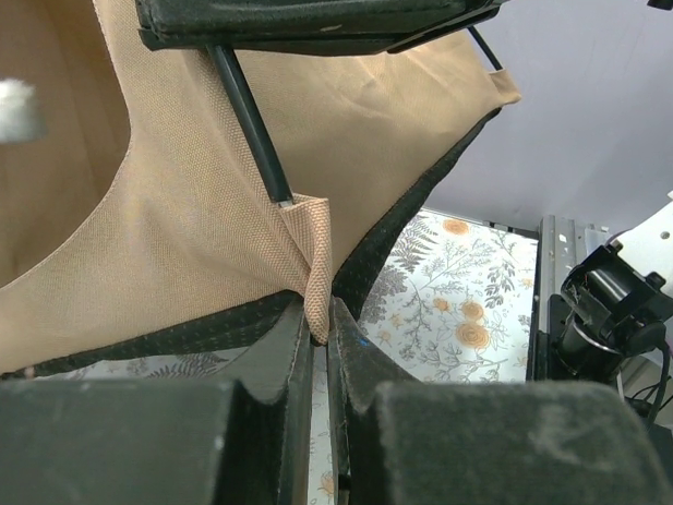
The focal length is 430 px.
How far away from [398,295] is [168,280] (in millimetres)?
427

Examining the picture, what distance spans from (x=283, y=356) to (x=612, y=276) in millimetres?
407

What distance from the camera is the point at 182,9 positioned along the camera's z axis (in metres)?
0.10

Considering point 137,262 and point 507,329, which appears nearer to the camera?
point 137,262

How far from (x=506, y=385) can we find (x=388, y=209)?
0.17 metres

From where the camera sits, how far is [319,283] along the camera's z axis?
11.8cm

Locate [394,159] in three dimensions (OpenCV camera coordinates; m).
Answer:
(0.028, -0.045, 0.209)

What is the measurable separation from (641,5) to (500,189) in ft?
0.94

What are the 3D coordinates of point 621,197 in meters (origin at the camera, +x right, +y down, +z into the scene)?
(0.432, -0.083, 0.654)

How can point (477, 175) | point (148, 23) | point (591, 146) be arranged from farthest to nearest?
point (477, 175) → point (591, 146) → point (148, 23)

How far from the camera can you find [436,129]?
237 mm

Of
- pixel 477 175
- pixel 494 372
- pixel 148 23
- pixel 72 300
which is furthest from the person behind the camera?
pixel 477 175

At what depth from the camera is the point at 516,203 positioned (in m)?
0.71

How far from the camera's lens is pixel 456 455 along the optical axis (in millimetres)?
31

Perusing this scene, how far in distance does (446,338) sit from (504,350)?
66mm

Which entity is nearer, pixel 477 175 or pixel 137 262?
pixel 137 262

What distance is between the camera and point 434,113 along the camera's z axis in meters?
0.24

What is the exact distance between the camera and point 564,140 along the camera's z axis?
62.7 centimetres

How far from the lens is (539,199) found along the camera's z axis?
0.69 m

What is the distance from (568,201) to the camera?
683mm

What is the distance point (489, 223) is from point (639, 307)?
0.36 m

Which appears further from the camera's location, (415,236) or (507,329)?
(415,236)

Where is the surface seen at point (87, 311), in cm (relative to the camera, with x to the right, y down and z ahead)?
(-10.8, 2.6, 18.2)
